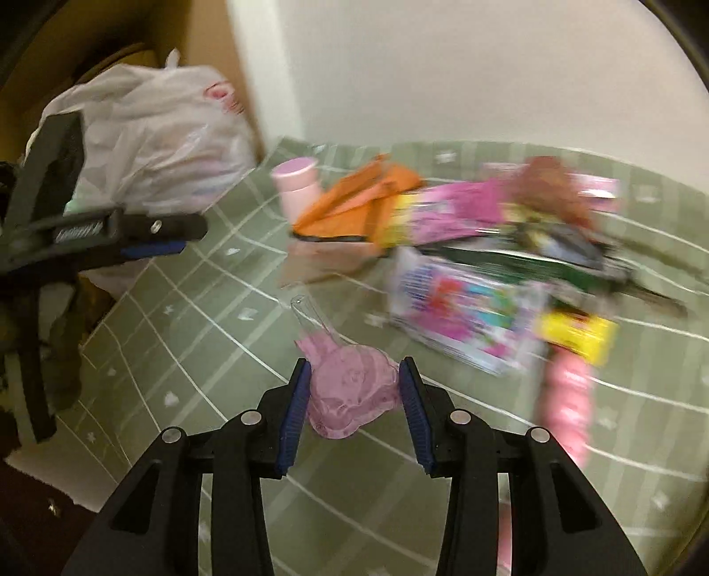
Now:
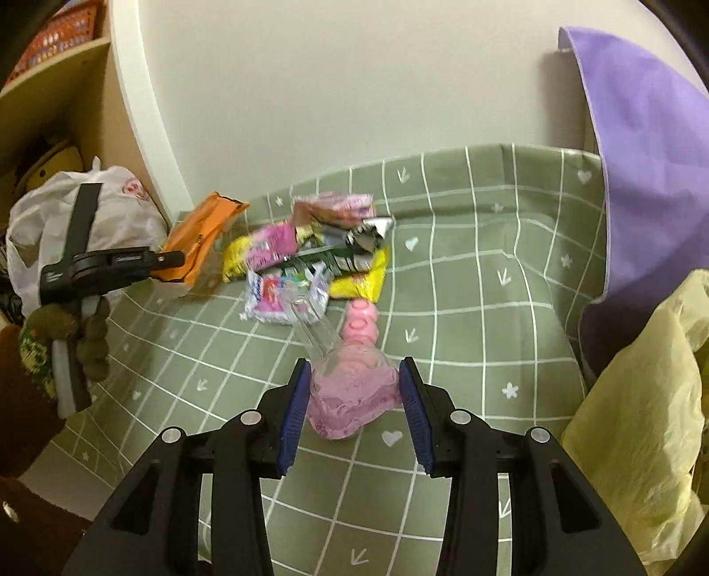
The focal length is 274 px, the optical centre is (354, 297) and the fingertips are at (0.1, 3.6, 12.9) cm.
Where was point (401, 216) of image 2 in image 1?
[626, 244]
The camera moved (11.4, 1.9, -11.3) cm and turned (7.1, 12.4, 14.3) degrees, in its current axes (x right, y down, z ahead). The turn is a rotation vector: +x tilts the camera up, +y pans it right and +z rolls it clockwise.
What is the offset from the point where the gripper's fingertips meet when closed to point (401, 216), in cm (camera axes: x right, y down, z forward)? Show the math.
Same point in image 1: (626, 244)
Lens distortion: too large to triangulate
Depth by eye ≈ 29.0 cm
Right of the camera ≈ 5.2 cm
Down from the camera ≈ -8.9 cm
Offset = (right, down, depth) − fingertips = (5.2, -8.9, 29.0) − (0.1, 3.6, 12.9) = (5.1, -12.5, 16.1) cm
If I closed now, would that point be between the fingertips? no
